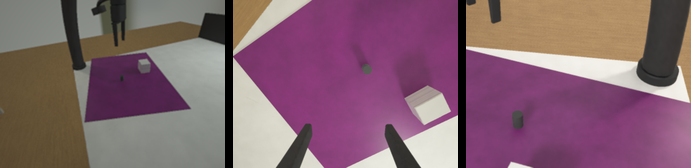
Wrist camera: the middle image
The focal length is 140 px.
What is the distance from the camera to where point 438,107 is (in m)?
0.287

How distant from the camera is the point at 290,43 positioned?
30.4cm

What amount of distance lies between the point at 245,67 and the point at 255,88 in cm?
5.2

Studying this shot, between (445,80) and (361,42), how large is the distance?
218mm

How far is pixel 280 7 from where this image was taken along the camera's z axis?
11.25 inches

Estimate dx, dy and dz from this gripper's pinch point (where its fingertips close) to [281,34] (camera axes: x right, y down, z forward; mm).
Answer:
(-140, -147, 177)

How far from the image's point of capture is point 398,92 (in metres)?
0.335

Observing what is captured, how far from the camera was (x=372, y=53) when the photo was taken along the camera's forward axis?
0.309 metres

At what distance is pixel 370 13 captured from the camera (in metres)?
0.286

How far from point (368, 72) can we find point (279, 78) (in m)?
0.206

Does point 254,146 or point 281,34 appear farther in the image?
point 254,146

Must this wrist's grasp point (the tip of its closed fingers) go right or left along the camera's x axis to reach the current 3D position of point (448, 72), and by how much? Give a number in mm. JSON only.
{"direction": "right", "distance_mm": 235}

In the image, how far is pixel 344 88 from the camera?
1.093 feet

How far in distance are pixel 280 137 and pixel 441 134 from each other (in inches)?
16.99

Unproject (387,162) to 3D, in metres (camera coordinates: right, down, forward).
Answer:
(0.119, 0.227, 0.398)

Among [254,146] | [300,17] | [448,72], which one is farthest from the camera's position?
[254,146]

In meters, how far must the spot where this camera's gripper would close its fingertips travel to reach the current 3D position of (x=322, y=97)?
0.225

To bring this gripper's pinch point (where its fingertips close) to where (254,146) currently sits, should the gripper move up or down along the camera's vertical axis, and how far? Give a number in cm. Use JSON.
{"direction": "down", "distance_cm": 13.2}

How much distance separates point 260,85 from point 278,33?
131mm

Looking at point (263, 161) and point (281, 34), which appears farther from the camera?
point (263, 161)

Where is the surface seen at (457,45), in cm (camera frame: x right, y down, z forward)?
(24.4, -8.3, 30.5)

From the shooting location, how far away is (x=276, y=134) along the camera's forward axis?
1.222 feet

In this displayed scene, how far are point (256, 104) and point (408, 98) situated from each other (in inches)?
14.57

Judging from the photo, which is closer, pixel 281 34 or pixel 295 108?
pixel 281 34

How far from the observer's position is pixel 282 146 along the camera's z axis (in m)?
0.383

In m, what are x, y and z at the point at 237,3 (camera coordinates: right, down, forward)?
(-0.859, -0.645, 1.109)

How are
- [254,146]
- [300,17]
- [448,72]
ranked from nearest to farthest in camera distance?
[300,17] < [448,72] < [254,146]
